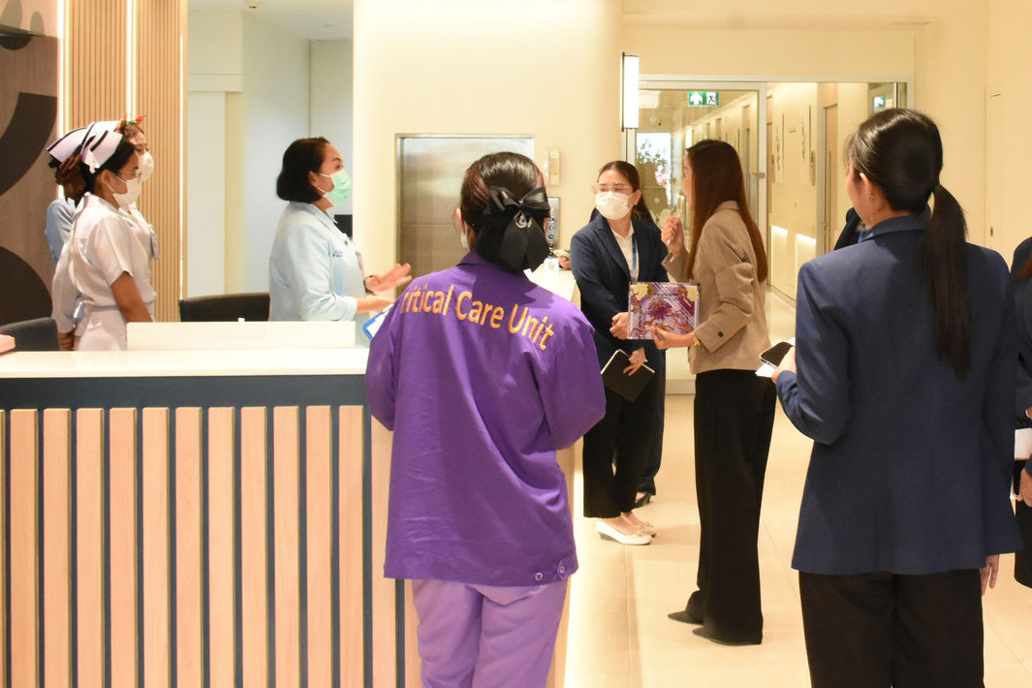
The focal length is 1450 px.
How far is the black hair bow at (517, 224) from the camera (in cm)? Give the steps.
Edge pixels: (508, 189), (508, 271)
Actual span ~ 16.2 cm
Apparent span = 271 - 189 = 82 px
Distance from the camera = focal length * actual span / apparent span = 1450 * 16.2 / 82 = 286.5 cm
